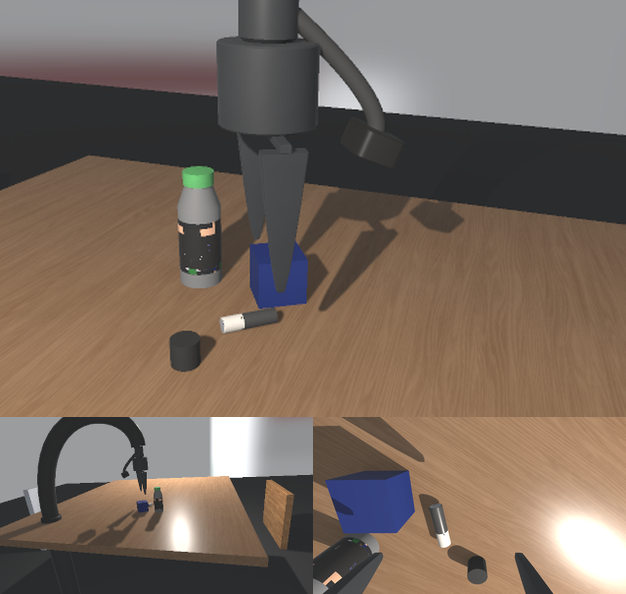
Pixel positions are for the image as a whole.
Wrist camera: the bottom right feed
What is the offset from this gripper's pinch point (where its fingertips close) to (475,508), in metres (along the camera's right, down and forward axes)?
(0.022, -0.032, 0.064)

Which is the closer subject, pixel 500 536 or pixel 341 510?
pixel 341 510

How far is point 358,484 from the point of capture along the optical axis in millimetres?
119

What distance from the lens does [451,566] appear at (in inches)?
8.12

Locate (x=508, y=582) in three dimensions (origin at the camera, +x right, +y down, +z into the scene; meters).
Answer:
(0.054, 0.107, 0.215)

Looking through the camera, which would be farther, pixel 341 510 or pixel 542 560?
pixel 542 560

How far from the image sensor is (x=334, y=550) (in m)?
0.151

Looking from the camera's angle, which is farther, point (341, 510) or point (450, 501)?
point (450, 501)

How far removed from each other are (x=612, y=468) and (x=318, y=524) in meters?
0.334

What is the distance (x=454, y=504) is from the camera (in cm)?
17.4

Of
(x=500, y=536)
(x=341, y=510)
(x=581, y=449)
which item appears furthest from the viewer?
(x=500, y=536)

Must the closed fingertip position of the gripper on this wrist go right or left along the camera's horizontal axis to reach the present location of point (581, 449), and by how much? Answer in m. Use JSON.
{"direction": "right", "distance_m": 0.125}

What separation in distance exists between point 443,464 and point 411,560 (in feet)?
0.435

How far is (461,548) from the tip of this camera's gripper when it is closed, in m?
0.086

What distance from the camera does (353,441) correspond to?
0.151m

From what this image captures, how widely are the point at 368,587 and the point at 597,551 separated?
12.29 inches

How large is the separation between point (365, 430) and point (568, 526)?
0.239 metres

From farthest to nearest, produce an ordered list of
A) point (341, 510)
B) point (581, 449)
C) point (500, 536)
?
1. point (500, 536)
2. point (581, 449)
3. point (341, 510)

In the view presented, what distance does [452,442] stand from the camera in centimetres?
15.0

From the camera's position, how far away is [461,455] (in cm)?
15.5

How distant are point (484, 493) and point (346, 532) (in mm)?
133

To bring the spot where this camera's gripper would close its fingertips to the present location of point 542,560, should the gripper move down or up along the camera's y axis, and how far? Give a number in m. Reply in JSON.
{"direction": "down", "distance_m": 0.036}

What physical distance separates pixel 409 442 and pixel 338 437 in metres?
0.069

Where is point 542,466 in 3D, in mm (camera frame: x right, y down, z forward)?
(74, -40, 158)

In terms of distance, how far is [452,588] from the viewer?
221mm

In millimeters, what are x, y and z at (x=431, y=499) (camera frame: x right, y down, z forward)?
(-43, -7, 172)

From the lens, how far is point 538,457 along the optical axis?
0.154 meters
